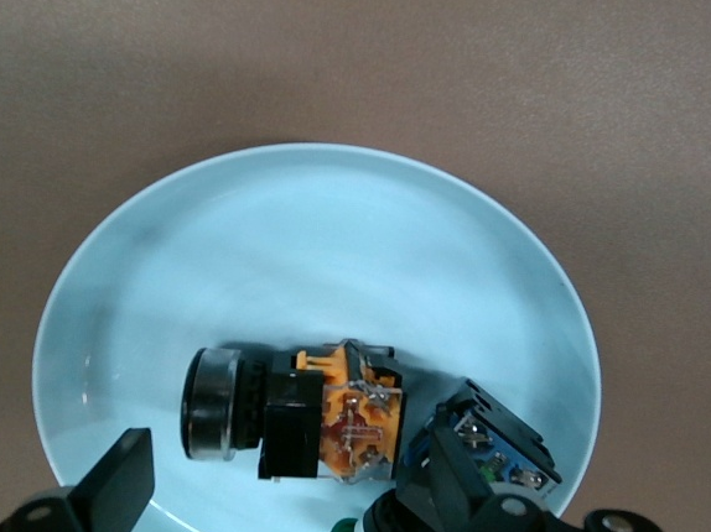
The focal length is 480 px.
Looking at the front of a transparency of this image, is the blue-and-green switch @ (496, 446) on the right or left of the orange switch @ (295, 413)?
right
If I want a cropped picture showing the blue-and-green switch @ (496, 446) without the orange switch @ (295, 413), should I cut from the right or left side?
left
